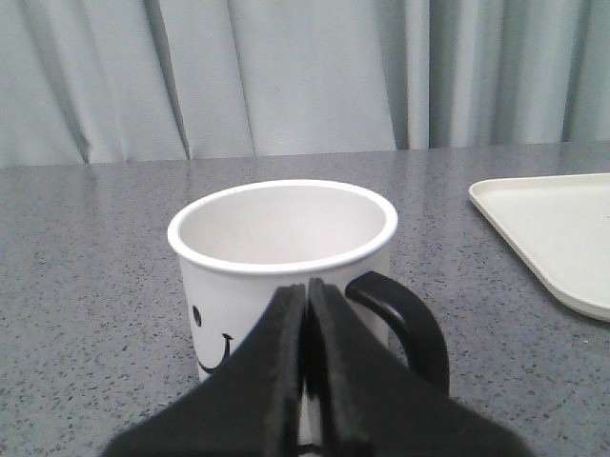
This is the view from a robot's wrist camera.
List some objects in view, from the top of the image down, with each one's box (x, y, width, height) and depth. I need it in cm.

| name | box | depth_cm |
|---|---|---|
| white tray | [469, 173, 141, 148] | 36.8 |
| white mug | [168, 180, 229, 201] | 23.3 |

